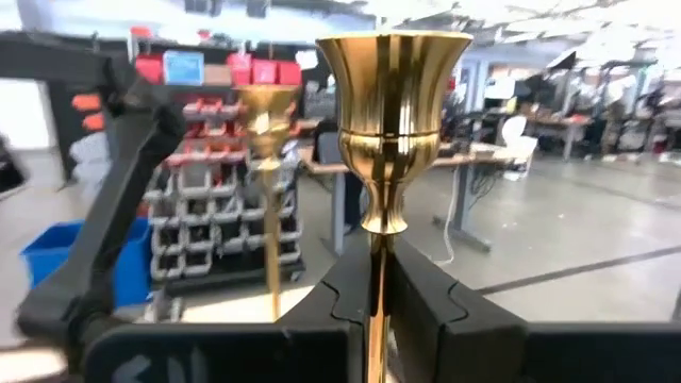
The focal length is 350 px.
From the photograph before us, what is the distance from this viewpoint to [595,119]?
17.576 ft

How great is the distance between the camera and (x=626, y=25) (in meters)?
4.801

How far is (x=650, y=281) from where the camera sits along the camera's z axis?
7.914 feet

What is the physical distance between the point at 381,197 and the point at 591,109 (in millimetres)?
6635

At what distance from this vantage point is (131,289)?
1853mm

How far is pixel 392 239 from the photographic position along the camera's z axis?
93 millimetres

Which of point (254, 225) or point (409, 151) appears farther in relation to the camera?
point (254, 225)

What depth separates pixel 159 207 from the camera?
1900 mm

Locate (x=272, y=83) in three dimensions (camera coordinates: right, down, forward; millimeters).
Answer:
(-398, -646, 1996)

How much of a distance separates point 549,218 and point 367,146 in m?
4.025

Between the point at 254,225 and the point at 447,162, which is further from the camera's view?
the point at 447,162

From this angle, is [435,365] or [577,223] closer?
[435,365]

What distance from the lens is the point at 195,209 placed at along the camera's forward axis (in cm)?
197.2

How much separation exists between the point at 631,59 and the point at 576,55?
0.802m

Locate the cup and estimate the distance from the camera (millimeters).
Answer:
(394, 96), 78 millimeters

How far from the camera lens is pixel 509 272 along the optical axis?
2462 mm

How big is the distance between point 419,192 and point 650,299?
7.438 ft

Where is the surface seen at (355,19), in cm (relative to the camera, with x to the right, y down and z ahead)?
(19.4, -239.3, 469.1)
